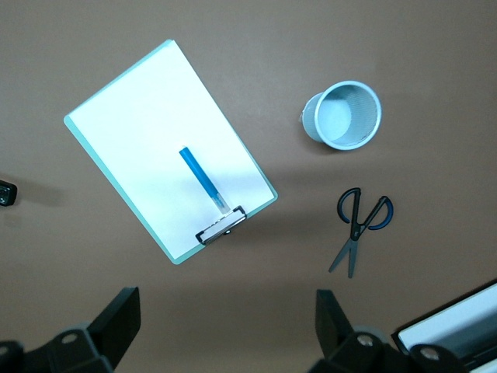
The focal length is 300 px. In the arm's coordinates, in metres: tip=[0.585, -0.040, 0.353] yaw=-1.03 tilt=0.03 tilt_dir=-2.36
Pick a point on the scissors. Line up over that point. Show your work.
Scissors: pixel (358, 228)
Where the gripper would land: (240, 193)
Offset right in the image: about 0.205 m
Offset up in the image: about -0.067 m
Image right, in the arm's axes = (cos(yaw), sin(yaw)) = (cos(-1.03), sin(-1.03)) = (0.515, -0.857)
Image up, in the arm's axes = (-sin(yaw), cos(yaw)) = (0.857, 0.515)
Move = offset right * image right + offset up * image up = 0.205 * (0.515, -0.857) + (-0.067) * (0.857, 0.515) = (0.048, -0.210) m
Goal = tip + move = (0.585, -0.040) + (0.048, -0.210) = (0.633, -0.250) m
Length of the move = sqrt(0.048^2 + (-0.210)^2) = 0.215 m
Lined up already (within 0.02 m)? 0.215 >= 0.02, so no
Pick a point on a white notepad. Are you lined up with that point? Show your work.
White notepad: pixel (158, 110)
Where the gripper would land: (240, 193)
Offset right in the image: about -0.131 m
Offset up in the image: about 0.138 m
Image right, in the arm's axes = (cos(yaw), sin(yaw)) = (cos(-1.03), sin(-1.03)) = (0.515, -0.857)
Image up, in the arm's axes = (-sin(yaw), cos(yaw)) = (0.857, 0.515)
Move = offset right * image right + offset up * image up = -0.131 * (0.515, -0.857) + 0.138 * (0.857, 0.515) = (0.051, 0.183) m
Goal = tip + move = (0.585, -0.040) + (0.051, 0.183) = (0.636, 0.143) m
Length of the move = sqrt(0.051^2 + 0.183^2) = 0.190 m
Lined up (within 0.02 m)? 0.190 >= 0.02, so no
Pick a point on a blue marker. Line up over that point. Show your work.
Blue marker: pixel (203, 178)
Where the gripper would land: (240, 193)
Offset right in the image: about -0.061 m
Offset up in the image: about 0.027 m
Image right, in the arm's axes = (cos(yaw), sin(yaw)) = (cos(-1.03), sin(-1.03)) = (0.515, -0.857)
Image up, in the arm's axes = (-sin(yaw), cos(yaw)) = (0.857, 0.515)
Move = offset right * image right + offset up * image up = -0.061 * (0.515, -0.857) + 0.027 * (0.857, 0.515) = (-0.008, 0.066) m
Goal = tip + move = (0.585, -0.040) + (-0.008, 0.066) = (0.577, 0.026) m
Length of the move = sqrt((-0.008)^2 + 0.066^2) = 0.066 m
Lined up already (within 0.02 m)? 0.066 >= 0.02, so no
